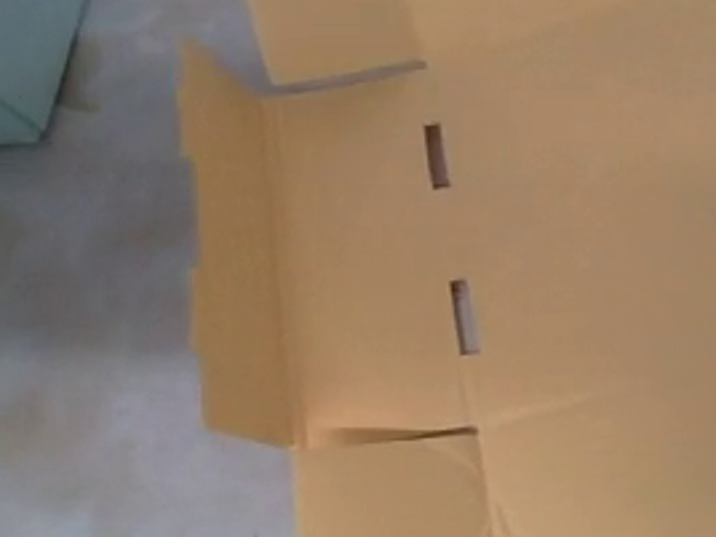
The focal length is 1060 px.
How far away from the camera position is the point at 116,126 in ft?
1.12

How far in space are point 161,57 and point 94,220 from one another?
2.20 inches

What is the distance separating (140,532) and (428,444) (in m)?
0.08

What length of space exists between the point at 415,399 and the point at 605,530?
0.06 m

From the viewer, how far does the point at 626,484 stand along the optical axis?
0.768 feet

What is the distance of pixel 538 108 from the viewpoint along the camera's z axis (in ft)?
0.91

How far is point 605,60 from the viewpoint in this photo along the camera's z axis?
10.76 inches

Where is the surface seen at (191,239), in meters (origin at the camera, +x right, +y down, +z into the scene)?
(-0.047, -0.009, 0.313)

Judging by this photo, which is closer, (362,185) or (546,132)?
(546,132)

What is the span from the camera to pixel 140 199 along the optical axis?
0.33 metres

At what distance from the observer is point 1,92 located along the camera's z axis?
0.33m

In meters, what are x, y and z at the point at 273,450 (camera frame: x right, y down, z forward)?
(-0.021, 0.046, 0.277)

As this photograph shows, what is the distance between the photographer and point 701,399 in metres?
0.23

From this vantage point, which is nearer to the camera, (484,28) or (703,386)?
(703,386)

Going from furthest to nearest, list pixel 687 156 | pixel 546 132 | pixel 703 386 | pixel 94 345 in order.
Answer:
pixel 94 345 → pixel 546 132 → pixel 687 156 → pixel 703 386

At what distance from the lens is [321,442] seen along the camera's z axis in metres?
0.27

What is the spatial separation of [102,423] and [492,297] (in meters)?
0.12

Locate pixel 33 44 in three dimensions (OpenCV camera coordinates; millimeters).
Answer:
(-99, -70, 343)

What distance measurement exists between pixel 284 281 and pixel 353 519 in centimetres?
6.8

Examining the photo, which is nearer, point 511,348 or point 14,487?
point 511,348

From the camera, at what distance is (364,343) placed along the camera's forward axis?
0.908 feet

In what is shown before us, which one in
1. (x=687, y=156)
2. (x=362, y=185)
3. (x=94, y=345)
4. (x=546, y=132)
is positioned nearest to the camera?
(x=687, y=156)

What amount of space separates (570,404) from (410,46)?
117mm
